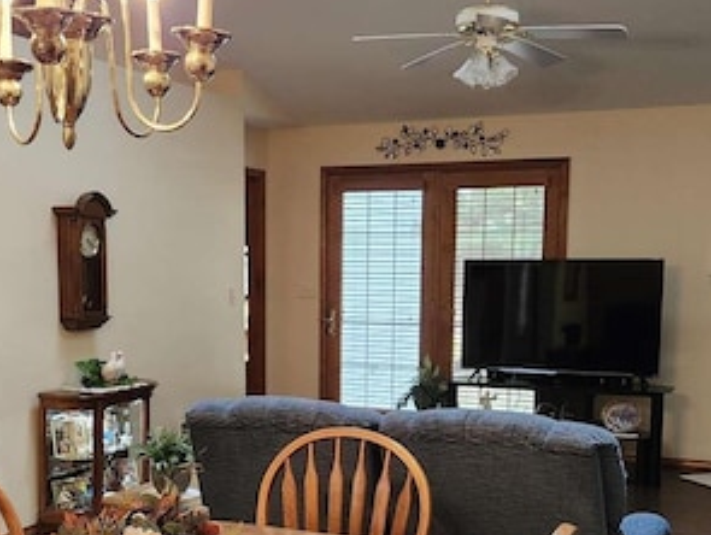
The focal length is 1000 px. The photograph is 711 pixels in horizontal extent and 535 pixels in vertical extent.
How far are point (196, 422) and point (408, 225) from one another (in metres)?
4.67

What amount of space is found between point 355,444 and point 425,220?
4.76 m

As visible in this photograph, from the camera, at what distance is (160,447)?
4.71 m

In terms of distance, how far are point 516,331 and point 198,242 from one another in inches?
89.8

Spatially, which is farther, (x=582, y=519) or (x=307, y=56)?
(x=307, y=56)

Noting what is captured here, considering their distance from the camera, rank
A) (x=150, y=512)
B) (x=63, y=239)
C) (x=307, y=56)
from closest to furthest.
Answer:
(x=150, y=512)
(x=63, y=239)
(x=307, y=56)

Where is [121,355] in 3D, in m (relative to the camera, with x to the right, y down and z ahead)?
(-1.29, 0.49, 5.45)

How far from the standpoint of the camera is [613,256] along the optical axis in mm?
7152

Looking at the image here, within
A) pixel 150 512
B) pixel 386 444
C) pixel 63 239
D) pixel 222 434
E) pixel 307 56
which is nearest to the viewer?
pixel 150 512

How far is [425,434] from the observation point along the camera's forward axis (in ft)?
9.58

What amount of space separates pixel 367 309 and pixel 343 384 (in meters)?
0.62

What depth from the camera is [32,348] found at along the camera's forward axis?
4919 millimetres

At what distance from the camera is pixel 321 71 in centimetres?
680

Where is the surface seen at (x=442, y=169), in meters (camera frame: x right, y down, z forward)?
(0.63, -0.71, 7.64)

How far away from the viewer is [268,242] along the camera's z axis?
805cm

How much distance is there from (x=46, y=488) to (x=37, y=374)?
0.59 m

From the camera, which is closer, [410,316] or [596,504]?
[596,504]

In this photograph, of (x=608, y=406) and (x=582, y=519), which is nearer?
(x=582, y=519)

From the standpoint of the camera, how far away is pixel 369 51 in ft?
21.1

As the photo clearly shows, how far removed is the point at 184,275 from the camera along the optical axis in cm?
613

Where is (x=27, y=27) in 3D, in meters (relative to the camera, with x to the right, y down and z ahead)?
(-0.61, -0.44, 1.88)

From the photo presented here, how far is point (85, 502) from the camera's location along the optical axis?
4.86 meters

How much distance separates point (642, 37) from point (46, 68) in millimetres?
4665
